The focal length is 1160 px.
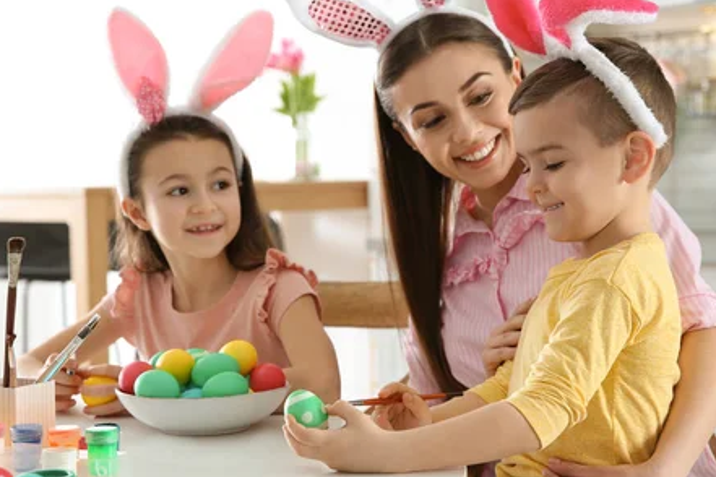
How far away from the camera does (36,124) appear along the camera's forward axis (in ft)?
17.5

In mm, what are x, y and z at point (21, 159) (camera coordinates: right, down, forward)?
(-1556, -365, 5384)

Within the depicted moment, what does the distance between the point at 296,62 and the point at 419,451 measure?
10.2ft

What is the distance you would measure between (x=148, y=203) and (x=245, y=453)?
66 centimetres

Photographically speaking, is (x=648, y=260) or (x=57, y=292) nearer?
(x=648, y=260)

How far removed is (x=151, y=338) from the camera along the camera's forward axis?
1763 millimetres

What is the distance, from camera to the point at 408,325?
173cm

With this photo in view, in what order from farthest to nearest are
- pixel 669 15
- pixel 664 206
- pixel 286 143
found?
pixel 286 143 → pixel 669 15 → pixel 664 206

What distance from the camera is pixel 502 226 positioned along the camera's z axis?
1.58 metres

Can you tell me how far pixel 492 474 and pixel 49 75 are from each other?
4210 mm

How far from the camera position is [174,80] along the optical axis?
16.0ft

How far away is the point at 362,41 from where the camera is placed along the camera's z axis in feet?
5.14

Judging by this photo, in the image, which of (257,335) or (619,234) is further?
(257,335)

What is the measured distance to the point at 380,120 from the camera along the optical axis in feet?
5.39

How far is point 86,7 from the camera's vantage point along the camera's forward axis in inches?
202

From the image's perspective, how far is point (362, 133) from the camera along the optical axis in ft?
13.9

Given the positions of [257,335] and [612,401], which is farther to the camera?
[257,335]

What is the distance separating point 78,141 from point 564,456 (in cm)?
435

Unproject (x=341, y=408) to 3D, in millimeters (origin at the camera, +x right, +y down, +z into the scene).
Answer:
(-15, 155, 1065)

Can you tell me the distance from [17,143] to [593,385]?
4.72m

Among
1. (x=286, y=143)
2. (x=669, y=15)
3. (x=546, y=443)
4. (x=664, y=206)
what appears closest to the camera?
(x=546, y=443)

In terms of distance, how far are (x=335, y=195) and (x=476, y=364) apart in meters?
2.36

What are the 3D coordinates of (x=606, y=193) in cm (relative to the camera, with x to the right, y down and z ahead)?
(25, -5, 118)
